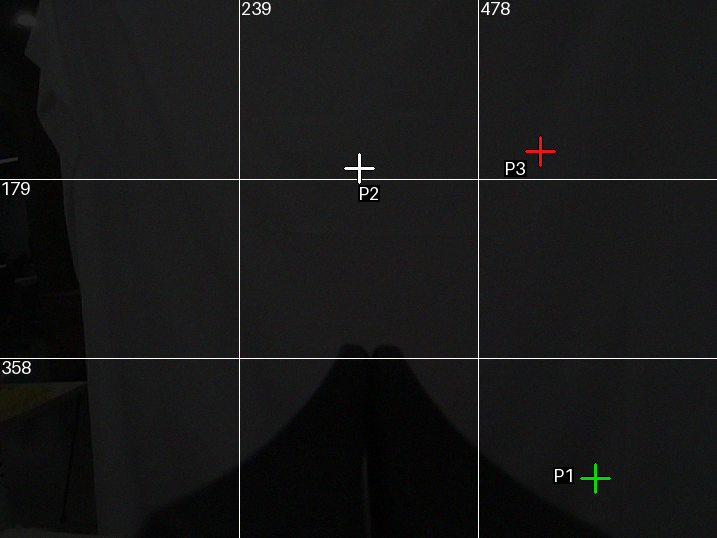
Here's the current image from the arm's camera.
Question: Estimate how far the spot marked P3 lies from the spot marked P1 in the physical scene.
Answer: About 0.510m apart.

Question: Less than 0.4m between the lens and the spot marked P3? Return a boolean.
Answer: false

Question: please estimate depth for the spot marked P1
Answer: Maybe 0.863m.

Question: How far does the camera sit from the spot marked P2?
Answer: 0.841m or so.

